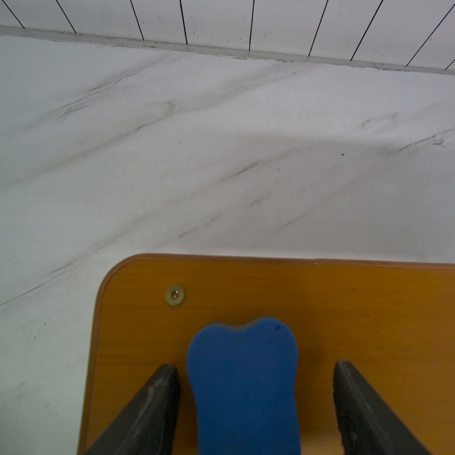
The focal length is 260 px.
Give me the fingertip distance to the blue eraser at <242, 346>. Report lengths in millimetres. ~18 millimetres
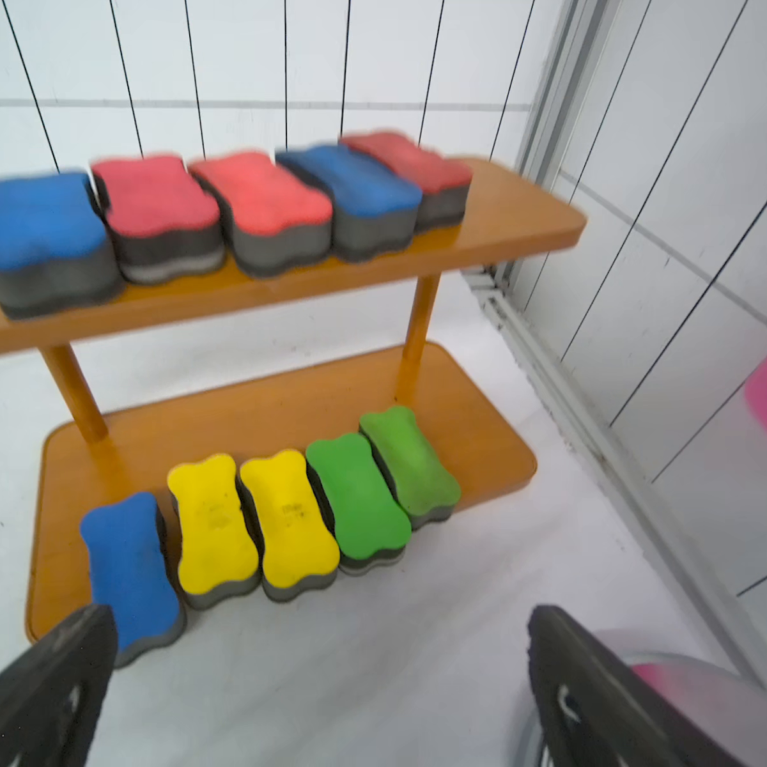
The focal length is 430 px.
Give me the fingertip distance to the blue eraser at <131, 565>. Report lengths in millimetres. ~142 millimetres
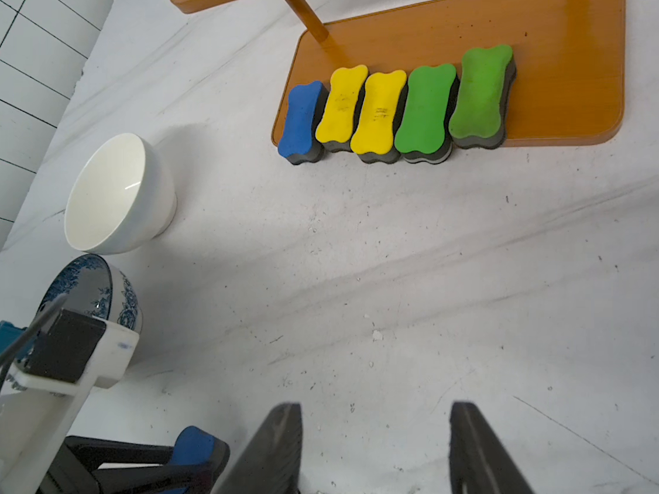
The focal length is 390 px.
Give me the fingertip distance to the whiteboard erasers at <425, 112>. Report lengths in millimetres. ~233 millimetres
